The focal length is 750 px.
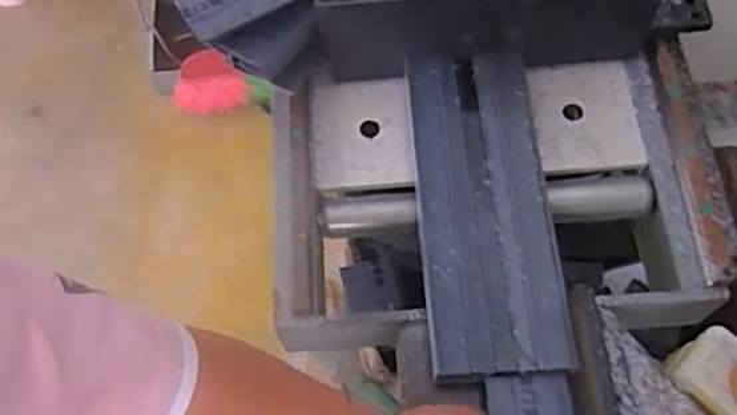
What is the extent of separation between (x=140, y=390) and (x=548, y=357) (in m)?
0.351

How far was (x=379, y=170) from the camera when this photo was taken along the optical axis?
2.300 ft

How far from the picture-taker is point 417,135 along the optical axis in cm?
68.5

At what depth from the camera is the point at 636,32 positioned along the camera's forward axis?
0.697m

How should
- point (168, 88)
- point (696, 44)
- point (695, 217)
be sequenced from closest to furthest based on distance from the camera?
1. point (695, 217)
2. point (696, 44)
3. point (168, 88)

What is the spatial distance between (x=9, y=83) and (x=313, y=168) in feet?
4.629

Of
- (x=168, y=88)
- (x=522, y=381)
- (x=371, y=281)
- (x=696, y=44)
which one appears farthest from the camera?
(x=168, y=88)

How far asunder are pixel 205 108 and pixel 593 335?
1304 millimetres

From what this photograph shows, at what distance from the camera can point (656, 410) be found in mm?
590

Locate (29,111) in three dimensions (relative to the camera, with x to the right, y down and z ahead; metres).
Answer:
(-0.801, -0.228, 1.768)

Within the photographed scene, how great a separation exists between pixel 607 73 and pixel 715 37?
0.444ft

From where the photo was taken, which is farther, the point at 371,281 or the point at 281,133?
the point at 371,281

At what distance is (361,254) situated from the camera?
0.967 metres

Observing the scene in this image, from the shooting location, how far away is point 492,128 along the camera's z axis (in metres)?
0.677

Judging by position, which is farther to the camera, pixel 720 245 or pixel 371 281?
pixel 371 281

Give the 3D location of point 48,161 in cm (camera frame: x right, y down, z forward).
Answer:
(-67.6, -9.7, 157.9)

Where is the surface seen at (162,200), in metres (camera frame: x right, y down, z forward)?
(-0.418, -0.015, 1.522)

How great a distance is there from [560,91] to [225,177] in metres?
0.978

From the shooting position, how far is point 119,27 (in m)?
1.798

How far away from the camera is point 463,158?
26.09 inches

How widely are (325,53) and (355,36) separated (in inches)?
1.35

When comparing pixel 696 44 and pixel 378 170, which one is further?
pixel 696 44

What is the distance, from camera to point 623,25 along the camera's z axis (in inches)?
27.02
